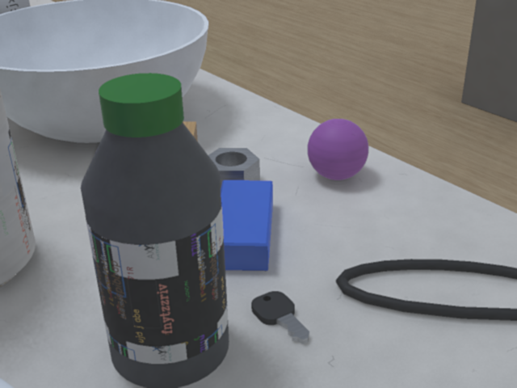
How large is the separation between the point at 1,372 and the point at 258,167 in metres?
0.202

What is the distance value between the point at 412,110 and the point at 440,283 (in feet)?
5.986

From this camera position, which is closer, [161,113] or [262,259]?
[161,113]

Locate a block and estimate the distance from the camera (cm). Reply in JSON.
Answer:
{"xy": [246, 224], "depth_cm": 35.8}

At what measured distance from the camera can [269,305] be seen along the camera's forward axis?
1.052 feet

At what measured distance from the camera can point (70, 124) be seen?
0.442 metres

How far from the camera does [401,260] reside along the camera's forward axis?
0.347 metres

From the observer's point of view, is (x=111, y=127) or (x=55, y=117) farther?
(x=55, y=117)

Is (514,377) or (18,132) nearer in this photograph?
(514,377)

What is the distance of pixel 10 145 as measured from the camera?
0.329 m

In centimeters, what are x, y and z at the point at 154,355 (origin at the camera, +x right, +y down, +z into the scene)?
(-4.3, 6.6, 27.1)

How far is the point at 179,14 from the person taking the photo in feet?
1.772

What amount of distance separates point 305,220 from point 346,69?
2112mm

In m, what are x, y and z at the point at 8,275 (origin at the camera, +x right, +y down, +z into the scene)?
(-0.128, 0.042, 0.338)

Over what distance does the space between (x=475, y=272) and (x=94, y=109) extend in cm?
25.7

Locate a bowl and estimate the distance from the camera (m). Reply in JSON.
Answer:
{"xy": [88, 46], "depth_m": 0.569}

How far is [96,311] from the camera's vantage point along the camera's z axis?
32.5cm

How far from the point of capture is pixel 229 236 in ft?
1.141

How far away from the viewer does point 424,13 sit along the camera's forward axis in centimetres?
305.1
